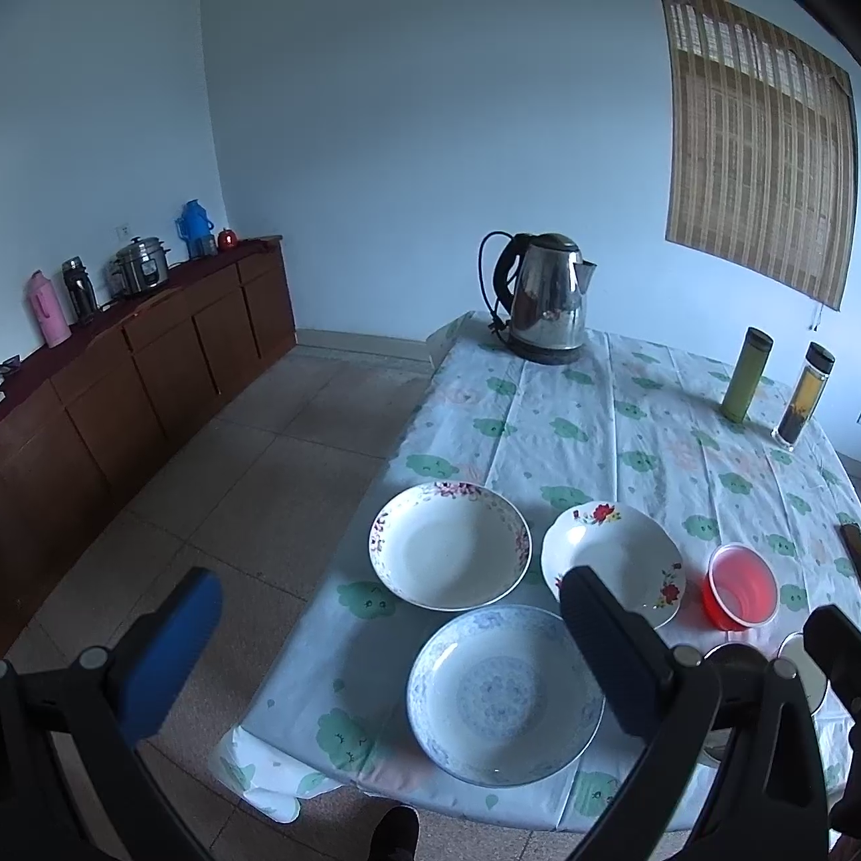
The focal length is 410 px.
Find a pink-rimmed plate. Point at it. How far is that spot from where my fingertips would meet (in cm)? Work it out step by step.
Where the fingertips would meet: pixel (388, 560), depth ≈ 13.1 cm
Pink-rimmed plate: pixel (450, 547), depth ≈ 44.7 cm
Forward = object depth - fingertip depth = 44.7 - 13.1 = 31.6 cm
Right of the fingertips ≈ 7.0 cm
Down from the fingertips ≈ 6.9 cm
Total distance = √(forward² + right² + down²) = √(31.6² + 7.0² + 6.9²) = 33.1 cm
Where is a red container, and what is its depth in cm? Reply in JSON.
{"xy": [727, 588], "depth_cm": 34.9}
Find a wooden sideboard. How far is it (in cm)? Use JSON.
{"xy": [99, 403], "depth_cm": 140.0}
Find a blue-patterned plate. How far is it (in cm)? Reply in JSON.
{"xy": [505, 699], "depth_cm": 30.8}
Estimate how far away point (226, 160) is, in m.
1.920
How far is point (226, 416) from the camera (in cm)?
211.0
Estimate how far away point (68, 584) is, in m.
1.294
